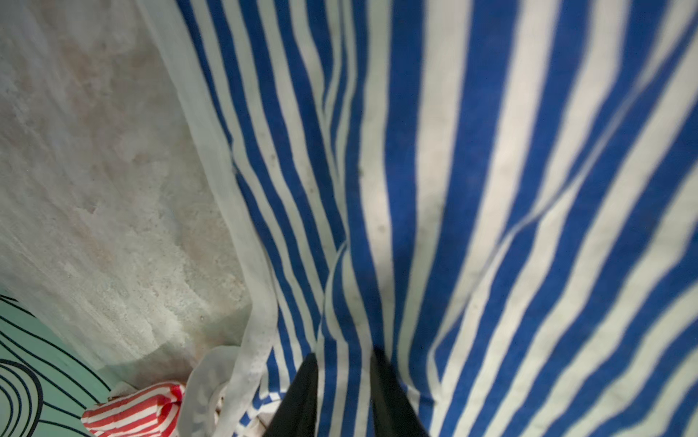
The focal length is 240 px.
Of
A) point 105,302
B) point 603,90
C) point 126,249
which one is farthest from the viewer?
point 105,302

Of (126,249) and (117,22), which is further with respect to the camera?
(126,249)

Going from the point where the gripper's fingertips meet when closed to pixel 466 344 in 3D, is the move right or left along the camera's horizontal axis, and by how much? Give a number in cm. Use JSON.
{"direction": "right", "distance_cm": 3.7}

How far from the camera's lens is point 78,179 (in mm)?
113

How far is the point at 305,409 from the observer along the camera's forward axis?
6.7 cm

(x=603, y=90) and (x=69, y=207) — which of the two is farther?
(x=69, y=207)

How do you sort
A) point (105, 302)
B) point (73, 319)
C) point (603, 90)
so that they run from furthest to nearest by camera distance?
point (73, 319)
point (105, 302)
point (603, 90)

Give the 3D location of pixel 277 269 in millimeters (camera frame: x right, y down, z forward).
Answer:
(-25, 16, 93)

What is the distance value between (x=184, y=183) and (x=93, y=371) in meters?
0.363

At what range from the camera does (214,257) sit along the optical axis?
103 mm

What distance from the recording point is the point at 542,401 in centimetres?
7.5

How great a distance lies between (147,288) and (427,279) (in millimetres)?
153

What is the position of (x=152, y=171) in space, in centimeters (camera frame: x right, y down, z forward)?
(-7.3, -1.9, 9.3)

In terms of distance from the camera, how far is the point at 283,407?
0.067 m

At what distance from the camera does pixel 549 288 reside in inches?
2.35

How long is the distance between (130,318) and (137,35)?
0.171 meters

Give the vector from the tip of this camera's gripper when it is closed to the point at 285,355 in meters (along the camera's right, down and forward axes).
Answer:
(-0.026, 0.006, 0.019)

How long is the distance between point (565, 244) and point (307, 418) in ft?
0.249

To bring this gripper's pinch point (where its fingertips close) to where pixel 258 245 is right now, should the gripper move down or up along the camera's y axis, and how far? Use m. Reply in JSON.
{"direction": "up", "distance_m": 0.043}

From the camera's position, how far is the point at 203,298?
0.397 ft

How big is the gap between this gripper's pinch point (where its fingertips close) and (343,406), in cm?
1.7

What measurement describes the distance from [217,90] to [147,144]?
0.041 m

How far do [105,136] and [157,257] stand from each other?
53 mm

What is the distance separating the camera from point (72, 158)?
0.107 meters

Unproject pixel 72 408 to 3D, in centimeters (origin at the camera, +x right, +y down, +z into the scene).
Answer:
(-30.9, 19.4, 27.5)

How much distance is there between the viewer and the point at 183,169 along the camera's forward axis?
87 mm

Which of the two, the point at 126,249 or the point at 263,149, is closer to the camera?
the point at 263,149
